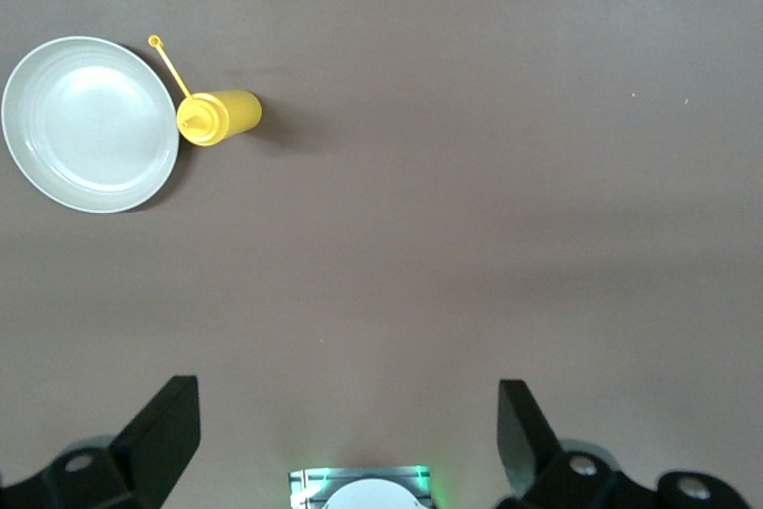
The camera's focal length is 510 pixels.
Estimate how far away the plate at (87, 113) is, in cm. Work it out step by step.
Real size: about 19.9 cm
Edge pixels: (89, 37), (89, 212)
Size in the image = 212 - 37 = 175 px
Depth = focal length * real size / size in the image = 510 * 19.9 / 175 = 58.0 cm
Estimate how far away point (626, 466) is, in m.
0.721
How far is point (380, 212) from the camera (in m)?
0.629
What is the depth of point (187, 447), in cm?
14.2
